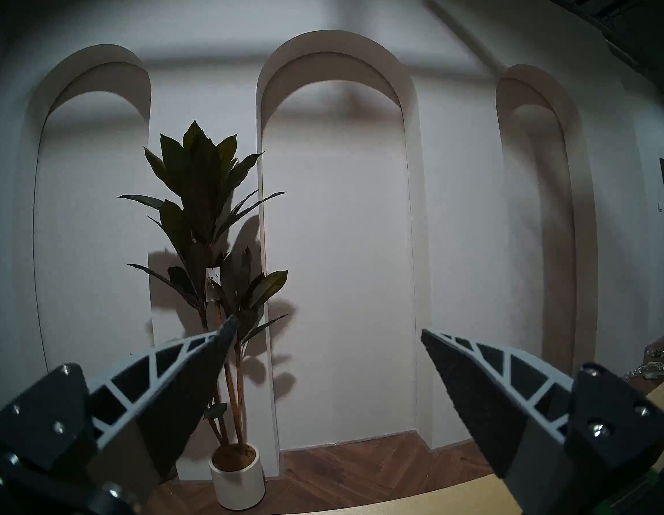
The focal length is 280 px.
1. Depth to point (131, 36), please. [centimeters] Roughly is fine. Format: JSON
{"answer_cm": 109}
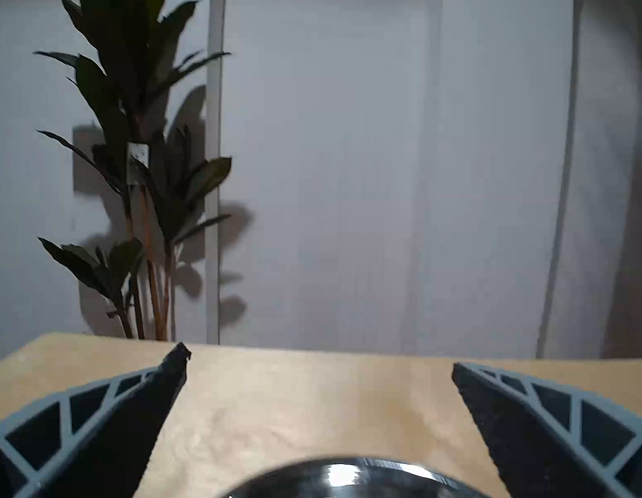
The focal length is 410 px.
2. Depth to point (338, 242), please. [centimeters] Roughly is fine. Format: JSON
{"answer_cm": 163}
